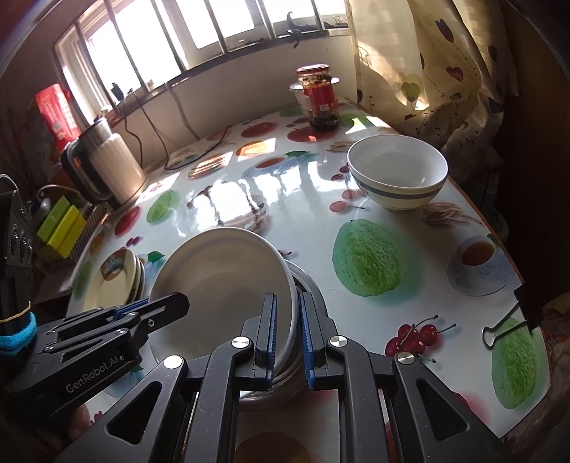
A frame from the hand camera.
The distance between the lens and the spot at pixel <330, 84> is 32.6 cm.
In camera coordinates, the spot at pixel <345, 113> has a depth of 43.5 cm.
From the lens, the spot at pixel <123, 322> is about 9.2 cm away.
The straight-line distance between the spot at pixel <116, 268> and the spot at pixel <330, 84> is 48.6 cm.
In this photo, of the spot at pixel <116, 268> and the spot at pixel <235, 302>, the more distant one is the spot at pixel <116, 268>.
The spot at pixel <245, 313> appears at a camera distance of 14.7 cm.
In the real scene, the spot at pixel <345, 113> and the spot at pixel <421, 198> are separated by 37.4 cm, point to point.
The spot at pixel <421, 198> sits 16.9 cm from the camera.
